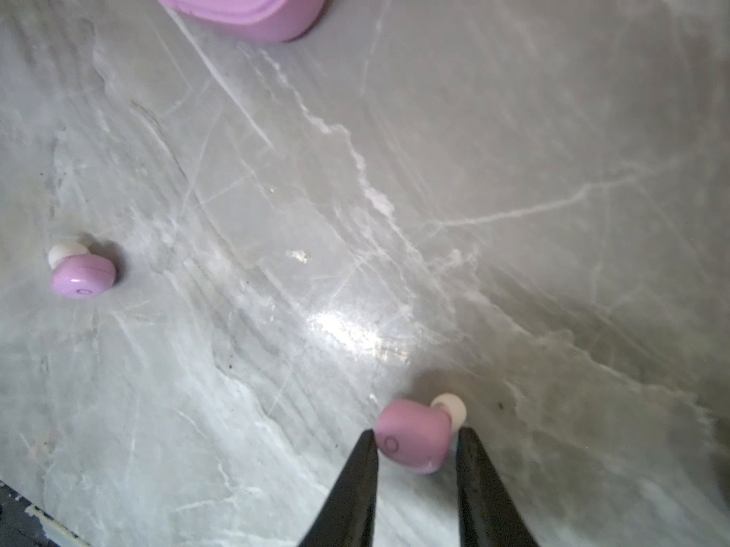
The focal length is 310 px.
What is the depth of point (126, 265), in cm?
12.6
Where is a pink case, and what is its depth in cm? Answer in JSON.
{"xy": [256, 19], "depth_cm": 8.1}
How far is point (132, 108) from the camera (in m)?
0.12
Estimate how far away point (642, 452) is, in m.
0.09
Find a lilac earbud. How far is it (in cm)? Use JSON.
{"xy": [82, 276], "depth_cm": 11.6}
